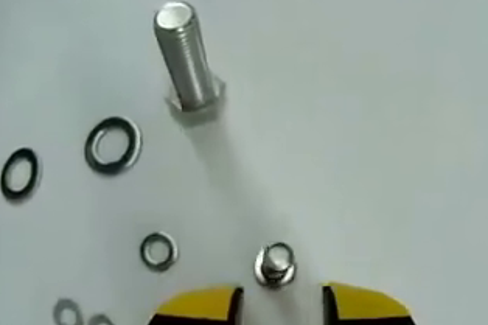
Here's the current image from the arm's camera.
Could you tell me the width of the small upright bolt (centimetres)? Just the number. Answer: 1.9
Looking at this photo, what's the depth of the bench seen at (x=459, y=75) (centimetres)? Just the number. Answer: 19.6
Please give distance of the small upright bolt seen at (x=275, y=265) from the bench. [centimetres] Just the number. Answer: 17.2
